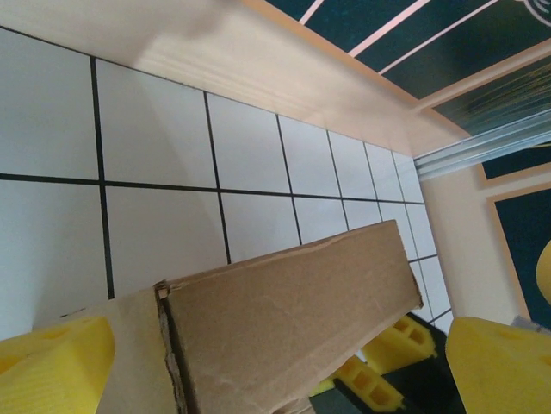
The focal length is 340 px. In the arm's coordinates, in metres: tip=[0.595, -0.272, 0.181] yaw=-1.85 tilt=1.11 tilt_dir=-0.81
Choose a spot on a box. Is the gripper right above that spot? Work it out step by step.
Box: pixel (239, 338)
Where the gripper would land: (248, 335)
Offset right in the image ≈ -0.003 m
Offset up in the image ≈ -0.001 m
Image right, in the arm's axes = (cos(yaw), sin(yaw)) = (cos(-1.85), sin(-1.85)) = (-0.276, -0.961)
Image up, in the arm's axes = (-sin(yaw), cos(yaw)) = (0.961, -0.276)
Move = offset right × image right + offset up × image up = -0.003 × (-0.276, -0.961) + (-0.001) × (0.961, -0.276) = (0.000, 0.003) m
Goal = tip + move = (0.595, -0.272) + (0.000, 0.003) = (0.595, -0.269) m
Length of the move = √(0.000² + 0.003²) = 0.003 m
Lined up (within 0.02 m)? 0.003 < 0.02, so yes
